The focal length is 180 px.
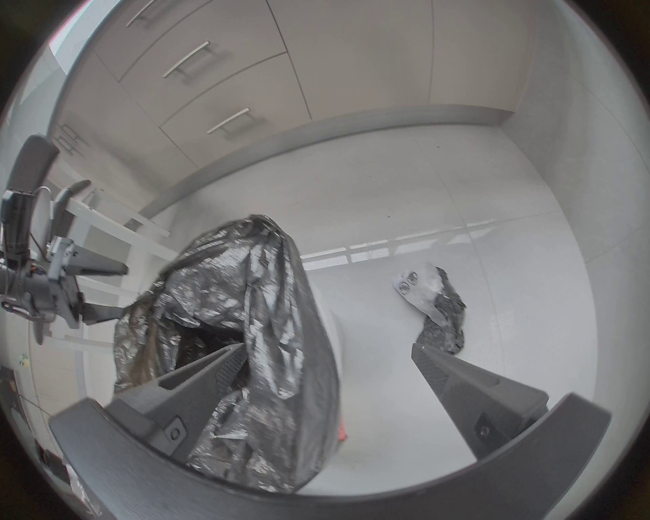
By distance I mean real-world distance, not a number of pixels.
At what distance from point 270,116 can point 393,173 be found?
39.9 centimetres

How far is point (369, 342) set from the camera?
0.322m

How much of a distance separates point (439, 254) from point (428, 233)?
0.185ft

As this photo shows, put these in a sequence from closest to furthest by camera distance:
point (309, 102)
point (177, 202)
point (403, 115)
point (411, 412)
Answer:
point (411, 412) → point (309, 102) → point (403, 115) → point (177, 202)

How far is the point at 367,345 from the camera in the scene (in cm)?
32.1

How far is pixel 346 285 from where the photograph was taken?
1.219ft

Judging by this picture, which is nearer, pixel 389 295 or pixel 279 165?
pixel 389 295

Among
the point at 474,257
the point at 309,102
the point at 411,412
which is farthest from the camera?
the point at 309,102

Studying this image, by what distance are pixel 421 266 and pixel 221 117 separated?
0.650m

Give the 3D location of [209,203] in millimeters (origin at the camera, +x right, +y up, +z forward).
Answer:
(-462, 224, 606)

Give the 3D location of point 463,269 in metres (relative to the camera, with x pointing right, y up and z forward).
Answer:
(0.303, -0.021, 0.320)

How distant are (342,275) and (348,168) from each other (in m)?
0.326

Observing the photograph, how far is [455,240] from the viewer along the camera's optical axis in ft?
1.128

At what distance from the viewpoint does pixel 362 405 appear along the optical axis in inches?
10.98

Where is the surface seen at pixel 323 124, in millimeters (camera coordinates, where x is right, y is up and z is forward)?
(-4, 451, 493)

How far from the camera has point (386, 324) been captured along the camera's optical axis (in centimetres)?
32.7

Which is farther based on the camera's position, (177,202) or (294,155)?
(177,202)

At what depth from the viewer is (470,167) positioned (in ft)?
1.297

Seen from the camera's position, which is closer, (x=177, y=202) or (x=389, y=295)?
(x=389, y=295)

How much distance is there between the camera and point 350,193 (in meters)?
0.453

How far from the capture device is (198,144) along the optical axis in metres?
0.440

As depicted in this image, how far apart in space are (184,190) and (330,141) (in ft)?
2.297

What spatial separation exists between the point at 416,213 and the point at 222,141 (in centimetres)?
62.6
